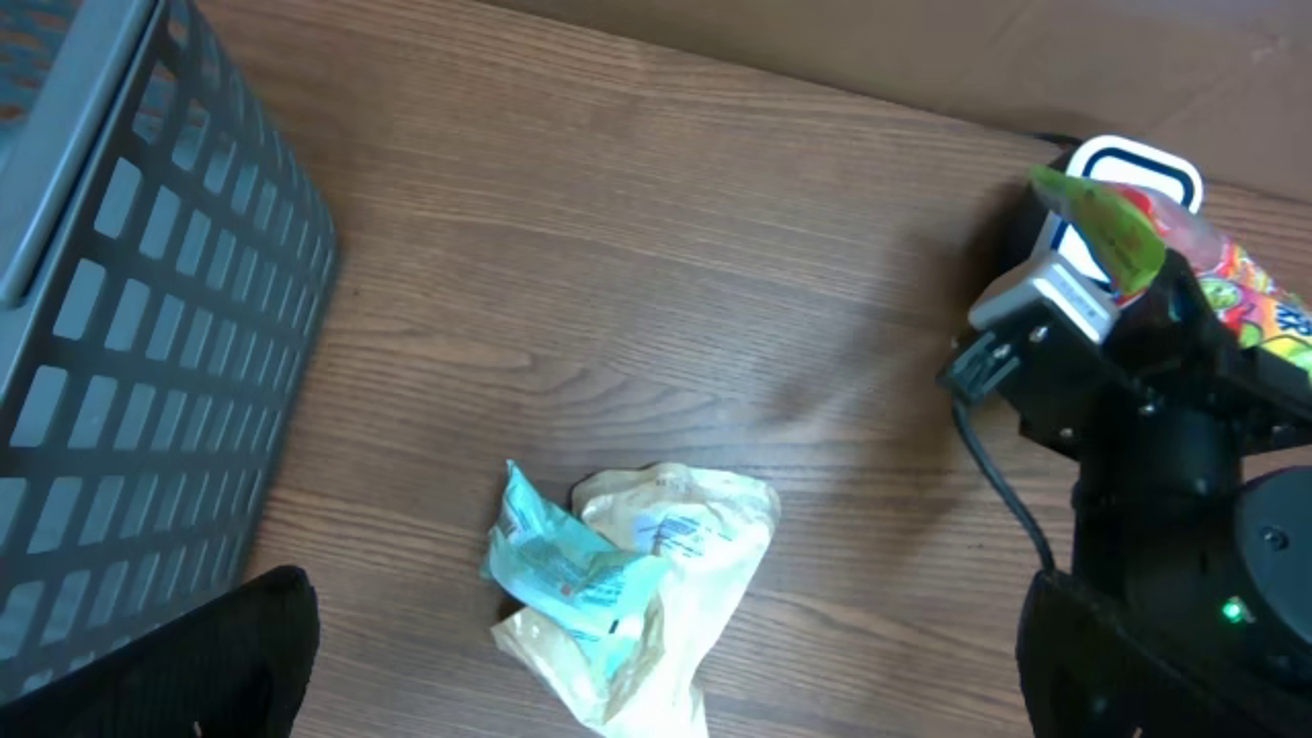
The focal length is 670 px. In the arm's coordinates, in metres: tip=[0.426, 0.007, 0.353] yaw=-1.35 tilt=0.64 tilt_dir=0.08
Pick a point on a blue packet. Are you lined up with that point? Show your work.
Blue packet: at (589, 583)
Spot straight below the gripper: (602, 516)
Error right in the image ≈ -0.007 m
Error up in the image ≈ -0.035 m
Image right, in the arm's axes = (cos(yaw), sin(yaw)) = (cos(-1.35), sin(-1.35)) = (0.219, -0.976)
Image up, in the arm's axes = (-sin(yaw), cos(yaw)) = (0.976, 0.219)
Move = error right × image right + error up × image up = -0.007 × (0.219, -0.976) + (-0.035) × (0.976, 0.219) = (-0.036, -0.001) m
New position = tip + move = (0.426, 0.007) + (-0.036, -0.001) = (0.390, 0.006) m
Distance to move = √((-0.036)² + (-0.001)²) = 0.036 m
Lined up (within 0.02 m)? 0.036 ≥ 0.02, so no
